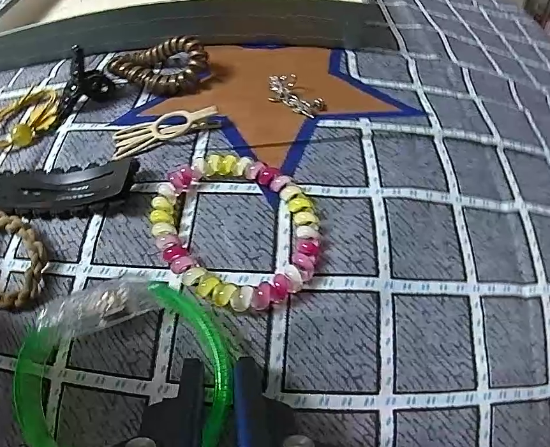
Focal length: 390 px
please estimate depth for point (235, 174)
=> 0.168 metres
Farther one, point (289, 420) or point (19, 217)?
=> Point (19, 217)
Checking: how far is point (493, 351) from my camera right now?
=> 0.129 metres
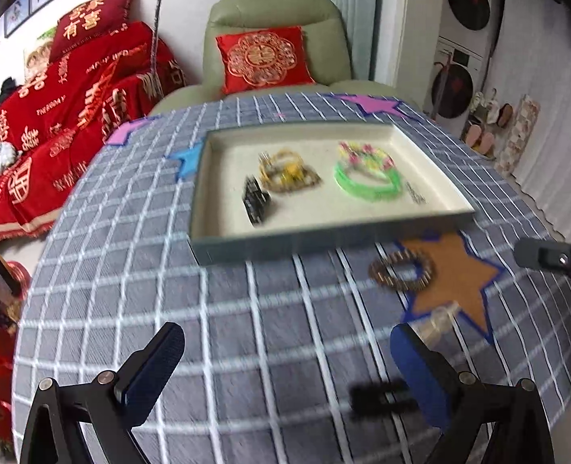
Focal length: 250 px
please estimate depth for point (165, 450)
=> 0.099 metres
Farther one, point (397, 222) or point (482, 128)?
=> Point (482, 128)
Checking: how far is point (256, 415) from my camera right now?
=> 0.124 metres
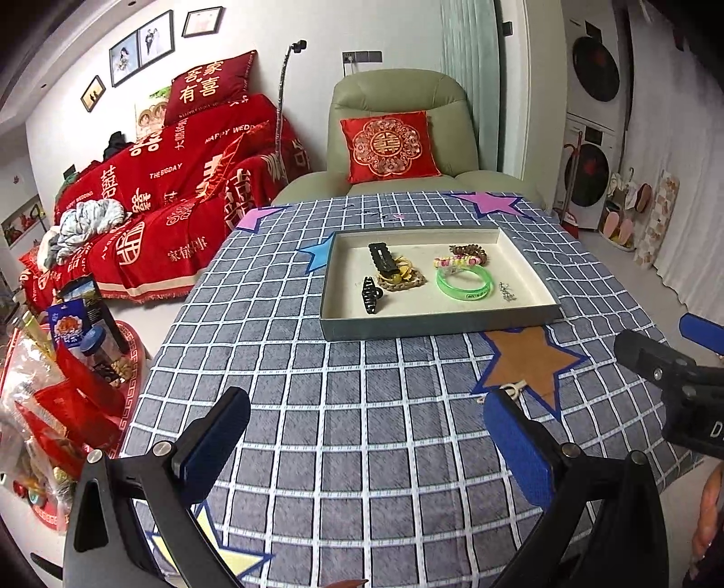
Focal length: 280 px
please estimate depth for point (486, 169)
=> 1.274 metres
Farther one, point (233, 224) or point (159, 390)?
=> Point (233, 224)
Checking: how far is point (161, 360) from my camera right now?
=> 0.298 metres
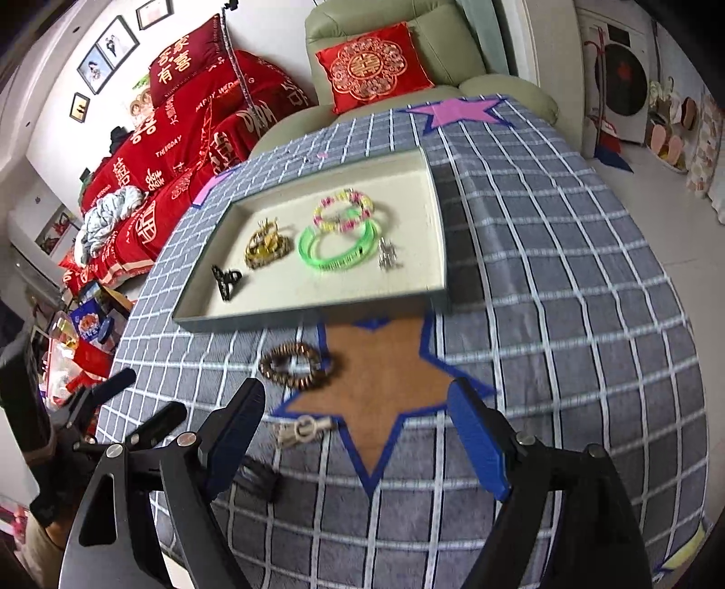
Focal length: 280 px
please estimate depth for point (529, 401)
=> 0.145 metres
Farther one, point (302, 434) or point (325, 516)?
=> Point (302, 434)
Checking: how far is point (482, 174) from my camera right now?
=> 0.266 metres
